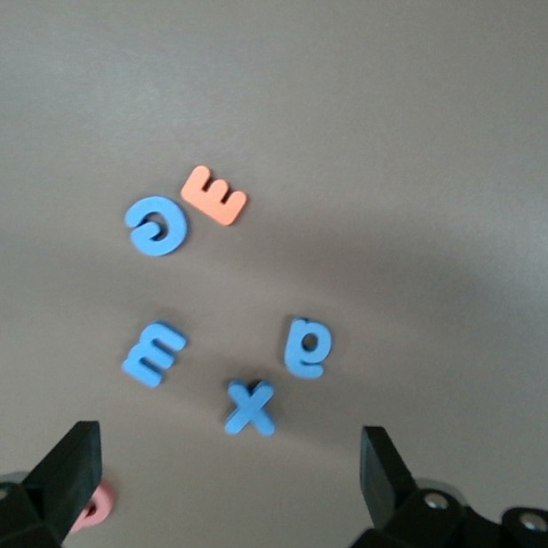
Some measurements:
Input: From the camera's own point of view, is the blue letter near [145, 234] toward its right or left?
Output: Left
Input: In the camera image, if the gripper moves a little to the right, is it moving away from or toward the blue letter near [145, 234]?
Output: Away from
